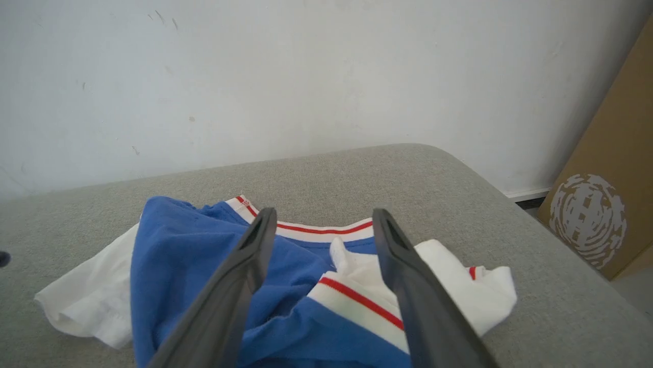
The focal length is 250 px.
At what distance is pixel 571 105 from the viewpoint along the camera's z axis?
22.73 inches

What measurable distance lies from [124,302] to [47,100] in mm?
453

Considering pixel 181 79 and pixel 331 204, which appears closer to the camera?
pixel 331 204

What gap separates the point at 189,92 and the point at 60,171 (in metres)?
0.315

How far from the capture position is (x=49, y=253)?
0.242 meters

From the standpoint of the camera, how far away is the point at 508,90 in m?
0.529

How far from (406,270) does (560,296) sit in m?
0.225

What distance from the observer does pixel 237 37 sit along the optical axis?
1.304 ft

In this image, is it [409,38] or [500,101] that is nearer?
[409,38]

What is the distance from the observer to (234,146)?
0.503 m

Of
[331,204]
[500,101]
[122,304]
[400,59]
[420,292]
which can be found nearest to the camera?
[420,292]

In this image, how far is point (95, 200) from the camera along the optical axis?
0.329 metres

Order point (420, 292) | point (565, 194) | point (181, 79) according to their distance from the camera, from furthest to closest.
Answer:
point (565, 194) → point (181, 79) → point (420, 292)

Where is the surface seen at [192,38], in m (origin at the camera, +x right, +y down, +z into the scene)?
(-0.206, -0.224, 0.388)

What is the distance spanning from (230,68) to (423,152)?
0.352 metres

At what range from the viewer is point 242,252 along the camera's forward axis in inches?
3.22

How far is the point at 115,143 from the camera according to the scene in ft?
1.509

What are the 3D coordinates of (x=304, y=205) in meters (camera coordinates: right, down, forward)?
(-0.023, 0.027, 0.293)

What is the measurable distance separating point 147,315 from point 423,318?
0.157m

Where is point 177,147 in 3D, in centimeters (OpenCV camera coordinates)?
(-28.3, -6.7, 48.5)

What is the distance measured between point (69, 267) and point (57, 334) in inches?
2.87

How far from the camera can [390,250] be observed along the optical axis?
8.3 cm

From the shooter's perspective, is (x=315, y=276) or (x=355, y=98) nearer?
(x=315, y=276)
